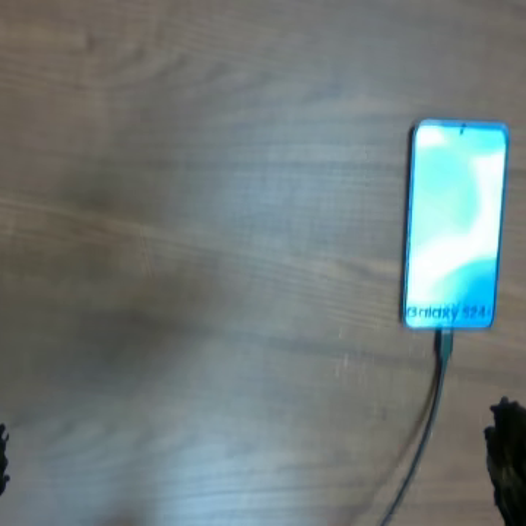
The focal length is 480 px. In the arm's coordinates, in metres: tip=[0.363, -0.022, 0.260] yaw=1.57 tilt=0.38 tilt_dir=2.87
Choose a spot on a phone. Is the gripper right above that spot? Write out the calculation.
Phone: at (459, 148)
Where the gripper would land: (196, 275)
Error right in the image ≈ 0.197 m
Error up in the image ≈ 0.098 m
Image right, in the arm's axes = (cos(yaw), sin(yaw)) = (cos(1.57), sin(1.57)) = (0.001, 1.000)
Image up, in the arm's axes = (-sin(yaw), cos(yaw)) = (-1.000, 0.001)
Move = error right × image right + error up × image up = 0.197 × (0.001, 1.000) + 0.098 × (-1.000, 0.001) = (-0.098, 0.197) m
Target = tip + move = (0.363, -0.022) + (-0.098, 0.197) = (0.265, 0.175) m
Length of the move = √((-0.098)² + 0.197²) = 0.220 m
Lined up (within 0.02 m)? 0.220 ≥ 0.02, so no
